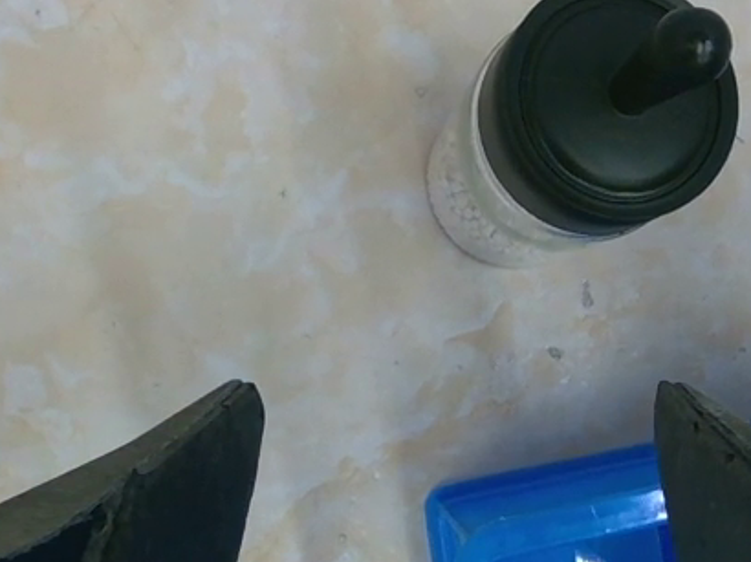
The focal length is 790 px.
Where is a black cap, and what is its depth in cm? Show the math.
Position in the image: (599, 167)
Edge pixels: (501, 50), (720, 165)
Size in pixels = √((720 - 501)² + (165 - 50)²) = 247 px
Physical size ≈ 6.1 cm
Distance from the camera = focal length · physical size / size in pixels = 790 · 6.1 / 247 = 19.5 cm
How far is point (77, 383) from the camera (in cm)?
26.7
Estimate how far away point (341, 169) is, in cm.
28.8
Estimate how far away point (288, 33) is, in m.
0.287
